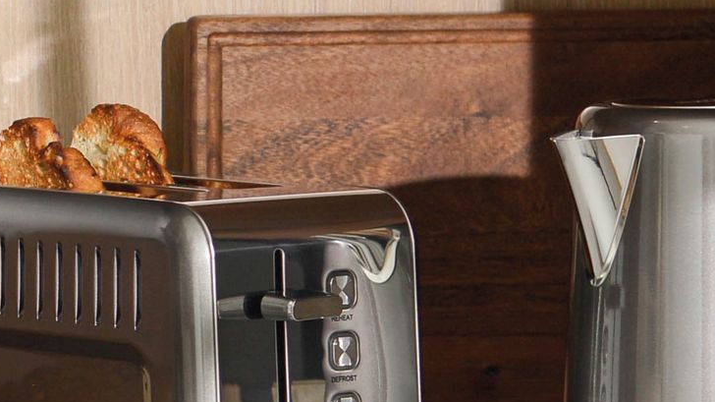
If I drew a straight line from the kettle lid at pixel [712, 101] to the toast in toaster at pixel [40, 158], how long would it be? Roughly is fine. Answer: 1 foot.
Estimate the camera's range to the toast in toaster at pixel [40, 158]. Roughly is fine. Answer: 4 feet.
